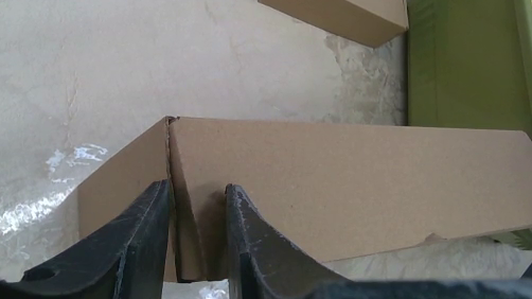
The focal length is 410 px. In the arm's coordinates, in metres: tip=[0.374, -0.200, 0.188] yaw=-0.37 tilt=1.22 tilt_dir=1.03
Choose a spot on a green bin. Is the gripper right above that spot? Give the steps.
Green bin: pixel (474, 59)
Going straight down, the gripper lands at: (195, 192)
Offset right in the image ≈ 0.349 m
Offset up in the image ≈ 0.178 m
Image right, in the arm's axes = (cos(yaw), sin(yaw)) = (cos(-0.37), sin(-0.37)) = (0.932, -0.362)
Image up, in the arm's axes = (-sin(yaw), cos(yaw)) = (0.362, 0.932)
Move = offset right · image right + offset up · image up = 0.349 · (0.932, -0.362) + 0.178 · (0.362, 0.932) = (0.390, 0.040) m
Goal = tip + move = (0.374, -0.200) + (0.390, 0.040) = (0.764, -0.160) m
Length of the move = √(0.390² + 0.040²) = 0.392 m
Lined up (within 0.02 m)? 0.392 ≥ 0.02, so no
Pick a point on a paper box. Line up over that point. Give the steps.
Paper box: pixel (350, 190)
Going straight down, the gripper lands at: (195, 192)
Offset right in the image ≈ 0.071 m
Offset up in the image ≈ 0.006 m
Image right, in the arm's axes = (cos(yaw), sin(yaw)) = (cos(-0.37), sin(-0.37)) = (0.932, -0.362)
Image up, in the arm's axes = (-sin(yaw), cos(yaw)) = (0.362, 0.932)
Move = offset right · image right + offset up · image up = 0.071 · (0.932, -0.362) + 0.006 · (0.362, 0.932) = (0.068, -0.020) m
Goal = tip + move = (0.374, -0.200) + (0.068, -0.020) = (0.442, -0.220) m
Length of the move = √(0.068² + (-0.020)²) = 0.071 m
Lined up already (within 0.02 m)? 0.071 ≥ 0.02, so no
